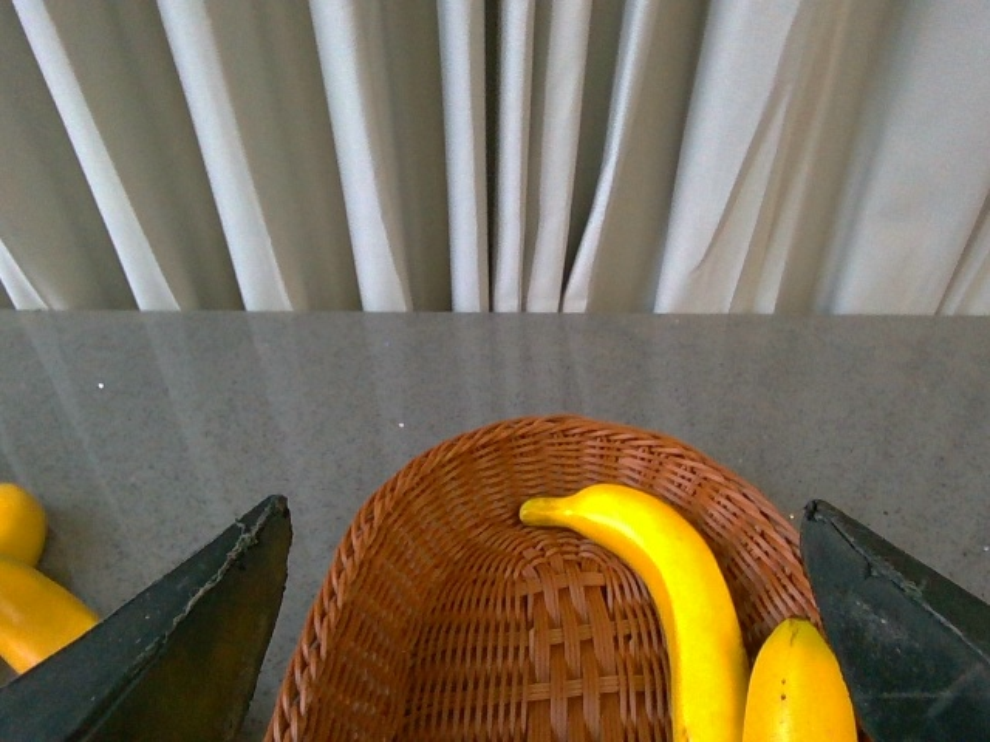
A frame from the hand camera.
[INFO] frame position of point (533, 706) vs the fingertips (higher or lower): lower
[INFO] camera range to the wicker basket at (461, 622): 340 millimetres
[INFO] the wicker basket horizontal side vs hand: left
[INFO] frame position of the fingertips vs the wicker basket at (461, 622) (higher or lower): higher
